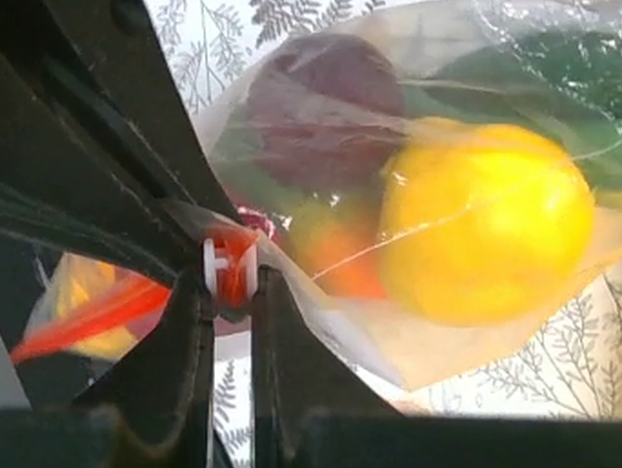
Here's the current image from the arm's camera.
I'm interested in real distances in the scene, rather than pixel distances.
The direct distance between pixel (453, 443) and pixel (279, 31) works out to 41 cm.
Measured point to point, pixel (131, 372) and pixel (164, 213) are 6 cm apart.
Pixel (144, 221) is at a depth of 14 cm.
From the camera's viewpoint, the farther of pixel (453, 443) and pixel (282, 26) is pixel (282, 26).
